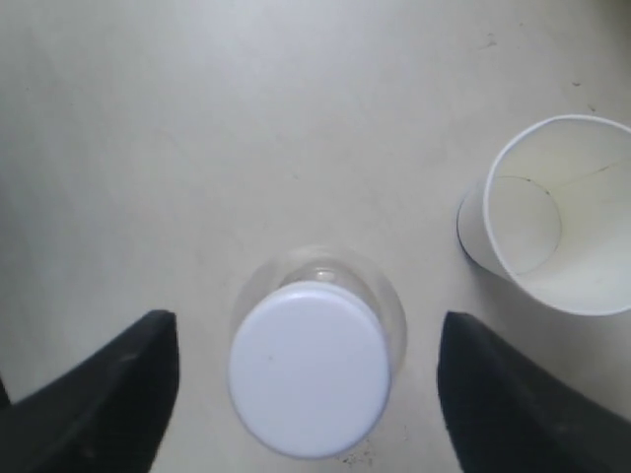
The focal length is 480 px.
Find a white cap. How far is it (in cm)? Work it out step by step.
Location: (310, 369)
Endpoints: (229, 370), (388, 370)
Size in pixels = 388 - 229 = 159 px
Physical size: about 3.7 cm
Distance from the camera = focal length * physical size / size in pixels = 480 * 3.7 / 159 = 11.2 cm
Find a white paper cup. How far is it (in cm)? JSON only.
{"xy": [546, 221], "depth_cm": 26.2}
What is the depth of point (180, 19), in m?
0.29
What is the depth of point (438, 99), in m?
0.27
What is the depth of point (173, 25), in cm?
28.8
